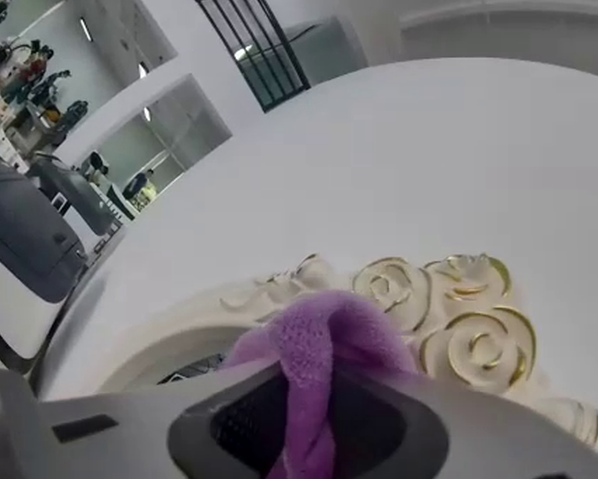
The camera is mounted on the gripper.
Question: What's the distance between the cloth seen at (313, 349) and the spot at (346, 398) in inches? Tell me briefly.
Answer: 1.0 inches

Question: What distance separates the cloth seen at (313, 349) from the camera in inches? Tell me briefly.
Answer: 3.0 inches.

Question: Is the spot at (246, 106) more remote from the camera than the spot at (153, 365)? Write 1 for yes and 0 for no.
Answer: 1

Question: What distance is there between the spot at (258, 118) and the spot at (153, 365) in inches? Tell me briefly.
Answer: approx 100.5 inches

Question: Need depth of the spot at (258, 118) from the camera. Give it in inches. Answer in a sentence.
Answer: It's roughly 88.3 inches from the lens.

Question: What's the z-distance of the spot at (346, 398) from the camera in inches? Tell me briefly.
Answer: Estimated at 2.8 inches.

